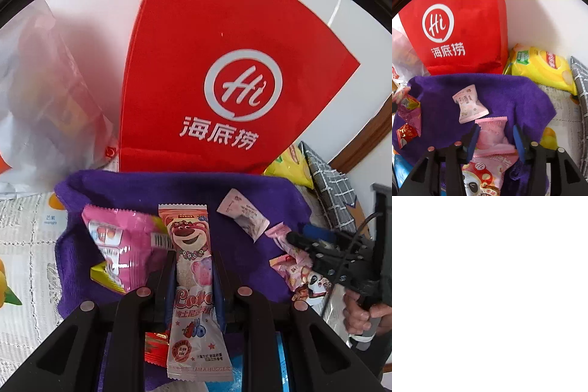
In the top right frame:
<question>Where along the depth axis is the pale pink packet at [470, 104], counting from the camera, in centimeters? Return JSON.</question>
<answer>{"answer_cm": 15.9}</answer>
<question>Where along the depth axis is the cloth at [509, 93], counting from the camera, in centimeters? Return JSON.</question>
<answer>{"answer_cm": 16.8}</answer>
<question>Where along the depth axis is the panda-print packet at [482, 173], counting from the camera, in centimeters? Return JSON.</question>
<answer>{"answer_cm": 7.5}</answer>
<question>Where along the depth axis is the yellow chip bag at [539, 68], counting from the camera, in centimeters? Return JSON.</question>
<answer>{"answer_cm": 16.5}</answer>
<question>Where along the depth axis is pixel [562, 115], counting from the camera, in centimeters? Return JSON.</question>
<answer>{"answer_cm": 14.0}</answer>
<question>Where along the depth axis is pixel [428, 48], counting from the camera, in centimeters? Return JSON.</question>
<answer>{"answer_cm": 15.5}</answer>
